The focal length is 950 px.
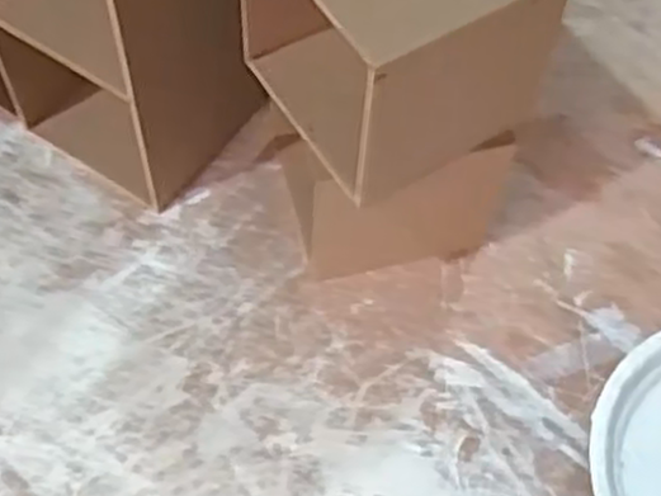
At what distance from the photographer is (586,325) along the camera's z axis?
55.9 cm

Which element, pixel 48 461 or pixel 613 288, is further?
pixel 613 288

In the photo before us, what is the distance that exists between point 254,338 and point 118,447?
9.5 cm

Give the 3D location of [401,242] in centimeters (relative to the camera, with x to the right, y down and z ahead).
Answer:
(4.3, -0.3, 56.9)

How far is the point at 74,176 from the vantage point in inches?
23.71

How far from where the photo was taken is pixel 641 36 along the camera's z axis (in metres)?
0.684

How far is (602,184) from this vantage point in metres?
0.613

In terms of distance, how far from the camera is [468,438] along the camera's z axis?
20.72 inches

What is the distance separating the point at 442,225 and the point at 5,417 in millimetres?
266

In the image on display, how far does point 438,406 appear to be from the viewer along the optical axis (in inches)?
21.00

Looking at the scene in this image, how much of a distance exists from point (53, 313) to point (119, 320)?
39mm

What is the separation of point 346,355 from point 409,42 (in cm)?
22.0

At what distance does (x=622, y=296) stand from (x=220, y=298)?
9.62 inches

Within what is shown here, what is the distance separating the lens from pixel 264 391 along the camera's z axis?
21.12 inches

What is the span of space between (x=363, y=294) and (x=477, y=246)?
0.078 meters

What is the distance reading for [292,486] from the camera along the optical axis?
1.673 ft

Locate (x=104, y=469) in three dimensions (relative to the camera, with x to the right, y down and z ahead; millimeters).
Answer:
(-119, 117, 512)

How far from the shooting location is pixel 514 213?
60.0cm

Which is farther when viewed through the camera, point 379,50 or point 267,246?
point 267,246

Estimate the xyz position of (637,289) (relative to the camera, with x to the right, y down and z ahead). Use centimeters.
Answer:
(19.0, 2.6, 57.6)

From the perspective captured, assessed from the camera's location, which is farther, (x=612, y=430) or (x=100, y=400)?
(x=100, y=400)

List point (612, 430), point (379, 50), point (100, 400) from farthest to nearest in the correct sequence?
1. point (100, 400)
2. point (612, 430)
3. point (379, 50)

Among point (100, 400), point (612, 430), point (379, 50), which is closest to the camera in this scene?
point (379, 50)
